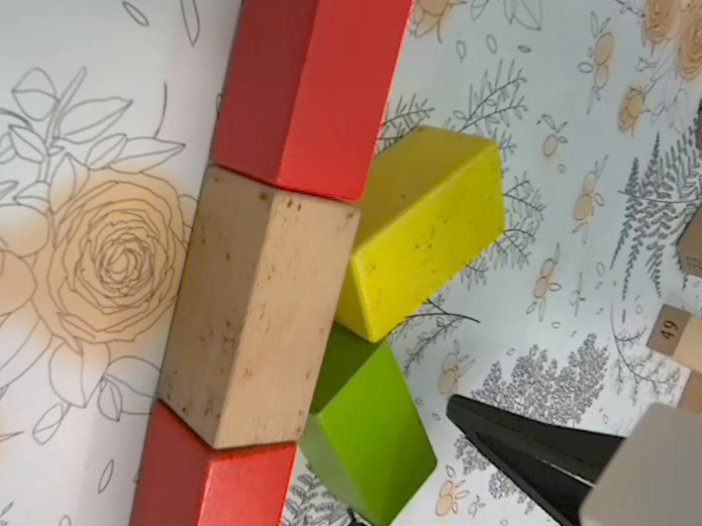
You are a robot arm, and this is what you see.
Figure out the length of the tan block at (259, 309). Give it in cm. 5.9 cm.
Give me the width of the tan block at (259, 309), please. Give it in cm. 3.8 cm.
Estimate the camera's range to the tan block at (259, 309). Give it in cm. 15.6 cm.
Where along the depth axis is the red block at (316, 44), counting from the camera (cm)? 14.6 cm.
